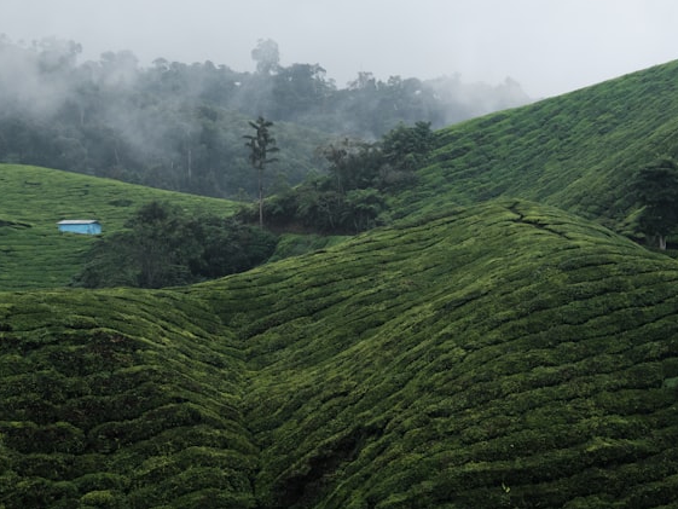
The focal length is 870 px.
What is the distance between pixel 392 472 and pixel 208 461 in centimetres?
879

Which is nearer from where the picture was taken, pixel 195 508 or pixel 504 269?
pixel 195 508

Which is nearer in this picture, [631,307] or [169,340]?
[631,307]

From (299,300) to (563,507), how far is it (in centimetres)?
3104

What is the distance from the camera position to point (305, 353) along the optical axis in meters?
50.9

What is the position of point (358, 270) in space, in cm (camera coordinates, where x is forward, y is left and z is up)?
(6227, -136, -113)

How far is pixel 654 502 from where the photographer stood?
30.8 m

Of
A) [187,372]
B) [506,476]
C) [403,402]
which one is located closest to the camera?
[506,476]

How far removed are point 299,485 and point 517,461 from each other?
9721 millimetres

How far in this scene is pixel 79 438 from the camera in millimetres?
37436

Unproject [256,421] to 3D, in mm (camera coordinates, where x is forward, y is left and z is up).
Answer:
(43406, 4131, -8365)

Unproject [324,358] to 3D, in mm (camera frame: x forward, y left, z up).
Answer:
(49517, 842, -5928)

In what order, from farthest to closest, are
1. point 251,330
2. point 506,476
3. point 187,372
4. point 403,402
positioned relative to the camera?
1. point 251,330
2. point 187,372
3. point 403,402
4. point 506,476

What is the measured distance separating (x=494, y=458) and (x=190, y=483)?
1265cm

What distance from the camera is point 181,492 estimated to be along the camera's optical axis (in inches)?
1403

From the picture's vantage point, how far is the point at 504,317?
43.1 metres

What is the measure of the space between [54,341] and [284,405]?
12.2 m

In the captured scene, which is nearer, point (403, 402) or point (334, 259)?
point (403, 402)

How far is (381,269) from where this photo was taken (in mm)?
62030

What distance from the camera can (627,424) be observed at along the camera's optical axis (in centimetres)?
3414

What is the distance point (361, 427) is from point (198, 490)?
25.3 feet

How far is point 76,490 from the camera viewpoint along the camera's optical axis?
34624 mm

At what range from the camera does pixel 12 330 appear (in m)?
44.3
